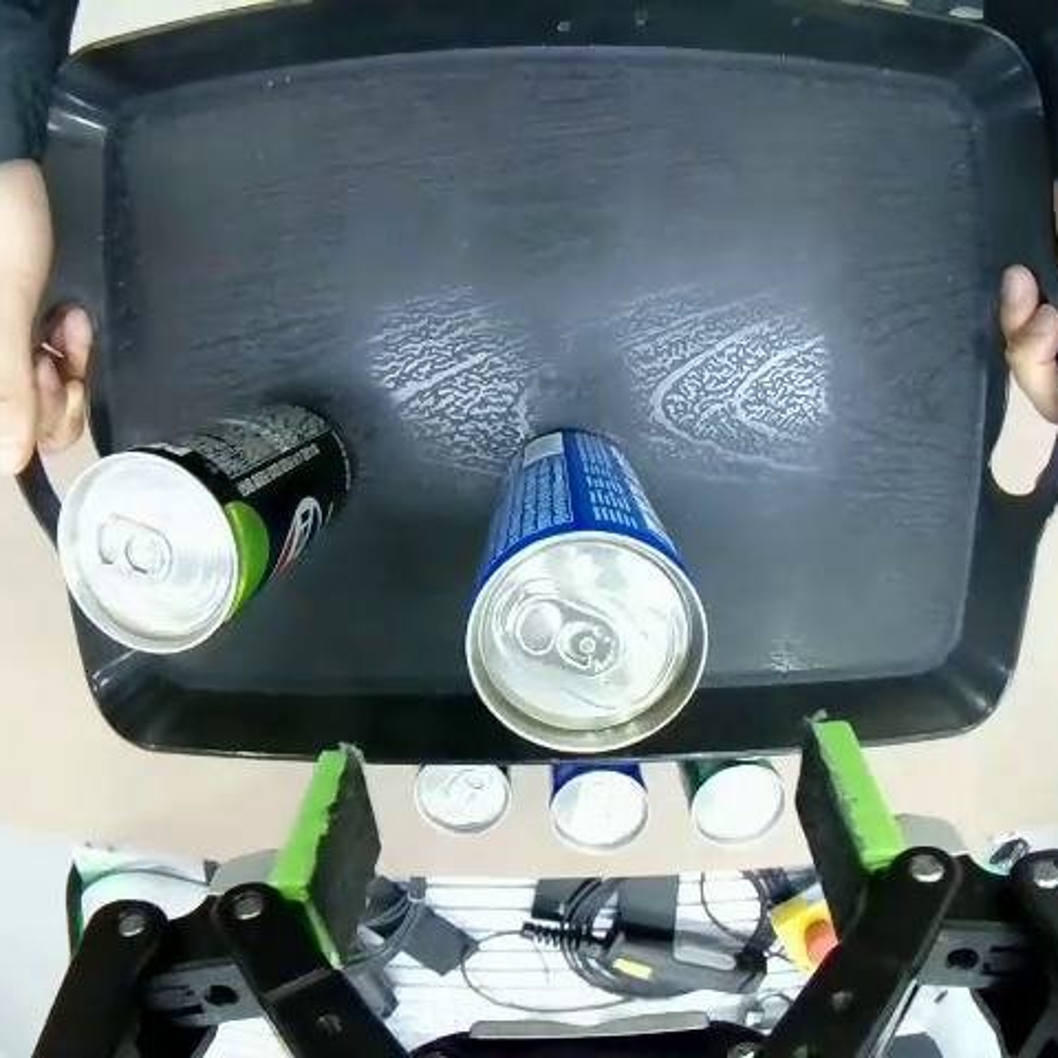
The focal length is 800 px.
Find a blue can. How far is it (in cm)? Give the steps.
Pixel: (600, 810)
Opposite edges: (552, 808), (649, 808)
Apparent size = 649 - 552 = 97 px
Real size: about 5.0 cm
Depth = focal length * real size / apparent size = 800 * 5.0 / 97 = 41.2 cm
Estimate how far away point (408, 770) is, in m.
0.553
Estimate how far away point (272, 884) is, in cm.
10.2
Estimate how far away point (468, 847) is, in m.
0.567
